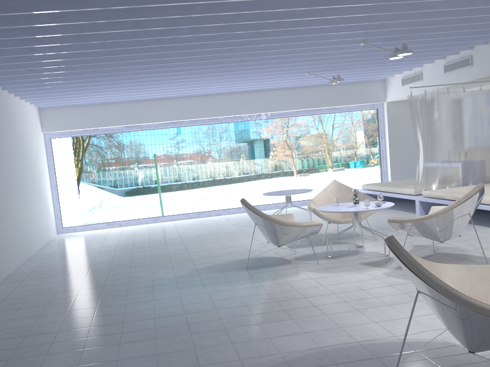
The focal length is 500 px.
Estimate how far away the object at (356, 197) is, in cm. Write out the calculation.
Opposite edges: (355, 188), (356, 204)
Physical size ~ 18.1 cm
Size in pixels = sqrt((356 - 355)**2 + (204 - 188)**2) = 16 px
Distance = focal length * physical size / size in pixels = 500 * 18.1 / 16 = 565.6 cm
